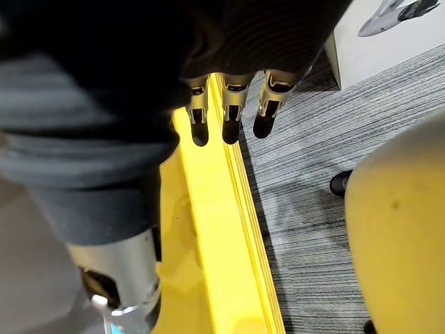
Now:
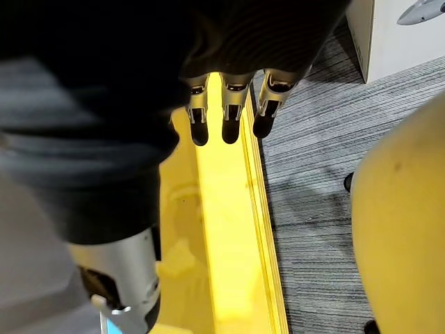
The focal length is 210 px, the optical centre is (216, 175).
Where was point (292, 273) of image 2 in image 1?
[289, 278]
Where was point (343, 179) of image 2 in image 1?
[328, 183]
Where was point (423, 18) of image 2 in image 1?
[382, 28]
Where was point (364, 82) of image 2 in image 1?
[339, 89]
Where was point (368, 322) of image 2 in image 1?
[367, 322]
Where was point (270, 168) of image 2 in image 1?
[259, 177]
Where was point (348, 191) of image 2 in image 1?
[334, 194]
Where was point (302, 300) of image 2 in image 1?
[301, 306]
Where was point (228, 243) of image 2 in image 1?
[221, 256]
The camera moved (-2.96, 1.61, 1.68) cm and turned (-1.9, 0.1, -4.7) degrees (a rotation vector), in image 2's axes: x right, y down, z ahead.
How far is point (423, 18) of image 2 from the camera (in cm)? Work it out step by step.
In image 1: (382, 28)
Lens distortion: too large to triangulate
Depth by eye ≈ 30.5 cm
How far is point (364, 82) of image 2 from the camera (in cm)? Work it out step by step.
In image 1: (339, 89)
Lens distortion: small
With the camera's turn undone = (339, 89) rotated by (1.9, -0.1, 4.7) degrees = (347, 91)
Shift in x = 347 − 364 = -17 px
Pixels from centre = 347 − 216 = 131 px
Depth = (focal length × move right − pixels from centre × move ahead) ÷ shift = (210 × (-2.96) − 131 × 1.68) ÷ (-17) = (-621.6 − 220.08) ÷ (-17) = -841.68 ÷ (-17) = 49.5 cm
